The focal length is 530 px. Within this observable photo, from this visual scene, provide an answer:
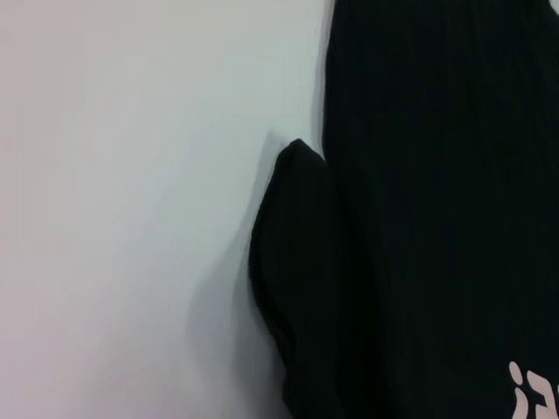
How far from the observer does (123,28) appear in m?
0.199

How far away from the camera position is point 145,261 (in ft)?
0.580

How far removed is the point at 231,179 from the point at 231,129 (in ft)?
0.075

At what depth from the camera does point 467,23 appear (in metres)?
0.425

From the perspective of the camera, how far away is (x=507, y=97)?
438 millimetres

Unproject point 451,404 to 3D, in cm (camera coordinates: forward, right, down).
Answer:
(24.9, 8.2, 8.9)

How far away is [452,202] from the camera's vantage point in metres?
0.329

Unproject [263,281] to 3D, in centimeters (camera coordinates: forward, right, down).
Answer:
(20.7, -0.4, 2.7)

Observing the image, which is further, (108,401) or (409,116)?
(409,116)

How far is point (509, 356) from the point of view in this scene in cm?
30.8

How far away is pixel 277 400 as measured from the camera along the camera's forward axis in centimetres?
19.7

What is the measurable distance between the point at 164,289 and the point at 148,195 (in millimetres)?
33

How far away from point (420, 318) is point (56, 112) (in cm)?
18.2

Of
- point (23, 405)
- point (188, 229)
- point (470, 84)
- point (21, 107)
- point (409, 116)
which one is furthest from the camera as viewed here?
point (470, 84)

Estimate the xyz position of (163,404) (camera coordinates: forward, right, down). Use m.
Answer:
(0.167, -0.034, 0.060)

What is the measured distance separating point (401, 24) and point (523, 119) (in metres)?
0.165

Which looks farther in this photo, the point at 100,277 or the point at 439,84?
the point at 439,84

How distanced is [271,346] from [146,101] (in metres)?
0.103

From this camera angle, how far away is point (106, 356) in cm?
15.9

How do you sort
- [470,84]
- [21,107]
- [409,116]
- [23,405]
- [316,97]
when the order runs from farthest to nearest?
[470,84]
[409,116]
[316,97]
[21,107]
[23,405]

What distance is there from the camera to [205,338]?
7.24 inches

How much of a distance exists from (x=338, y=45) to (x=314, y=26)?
1.9cm
